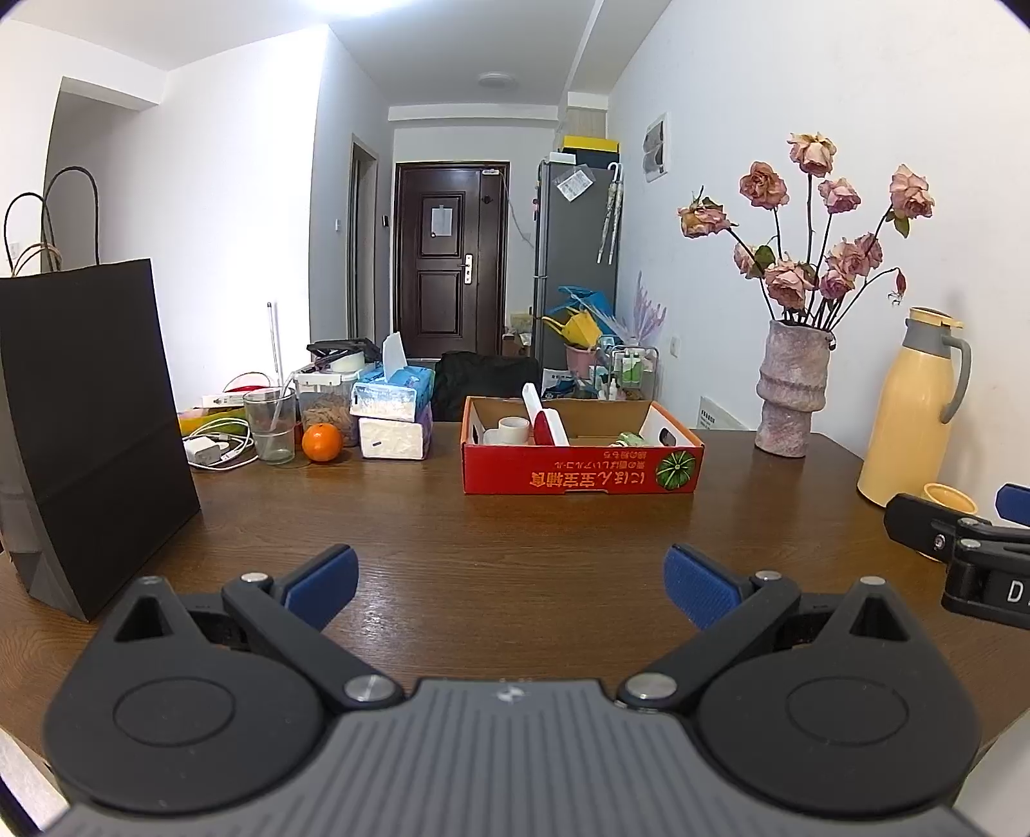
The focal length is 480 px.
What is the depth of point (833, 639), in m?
0.065
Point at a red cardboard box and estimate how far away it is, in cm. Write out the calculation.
Position in the image: (667, 466)
Edges: (461, 445), (703, 445)
Apparent size = 703 - 461 = 242 px
Actual size ~ 33.0 cm
Depth = focal length * actual size / apparent size = 480 * 33.0 / 242 = 65.5 cm
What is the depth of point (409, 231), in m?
4.692
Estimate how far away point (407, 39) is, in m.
2.526
